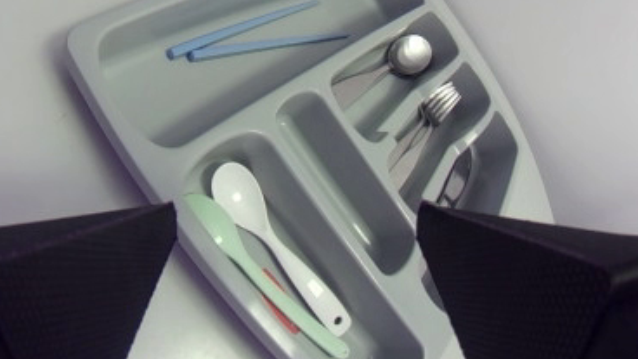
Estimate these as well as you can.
How far into the scene is the steel spoon located at column 408, row 54, counting from the camera (cm)? Return JSON. -> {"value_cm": 38.0}
Am I right that the white spoon located at column 257, row 219 is closer to the camera than the fork located at column 439, row 108, or not? Return JSON. -> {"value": true}
what is distance of the point at column 451, row 18 to the camera
I need it in cm. Return JSON. -> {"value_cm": 58.6}
Report the depth value at the point at column 364, row 328. I need it in cm. Return JSON. -> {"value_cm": 24.9}
Tell me: the point at column 333, row 198 or the point at column 77, row 144, which is nearer the camera? Return JSON. -> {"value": "point at column 77, row 144"}
